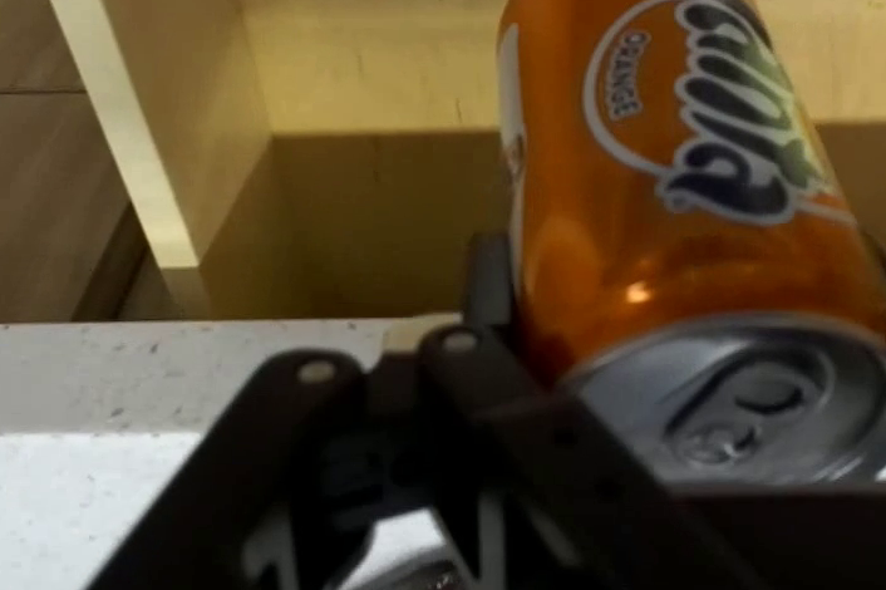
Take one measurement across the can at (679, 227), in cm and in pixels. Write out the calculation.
True size ≈ 5.4 cm
Opposite edges: (518, 304), (824, 159)
Size in the image = sqrt((824 - 518)^2 + (304 - 159)^2) = 339 px
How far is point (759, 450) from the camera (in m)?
0.14
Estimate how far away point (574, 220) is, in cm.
14.0
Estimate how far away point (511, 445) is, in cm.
9.2
